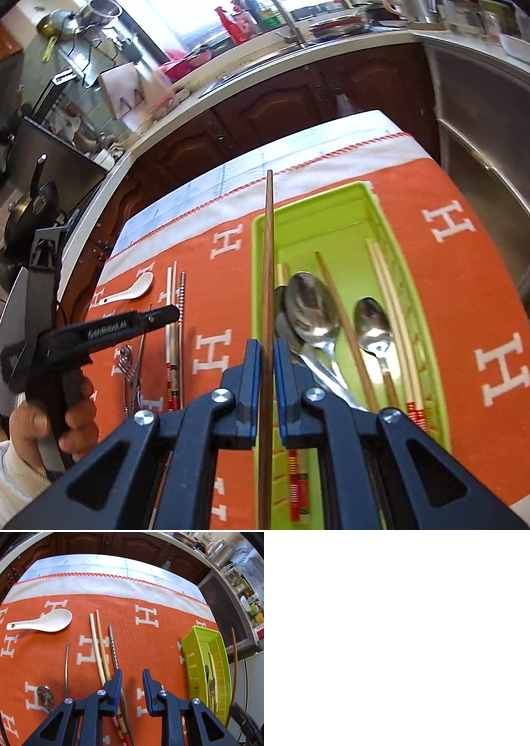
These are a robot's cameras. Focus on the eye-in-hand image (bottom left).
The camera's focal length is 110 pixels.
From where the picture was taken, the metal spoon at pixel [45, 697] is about 9 cm away.
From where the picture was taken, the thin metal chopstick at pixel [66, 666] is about 13 cm away.
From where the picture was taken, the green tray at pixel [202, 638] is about 21 cm away.
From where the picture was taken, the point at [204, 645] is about 23 cm away.
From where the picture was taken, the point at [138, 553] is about 54 cm away.
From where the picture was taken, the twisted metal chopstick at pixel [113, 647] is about 16 cm away.
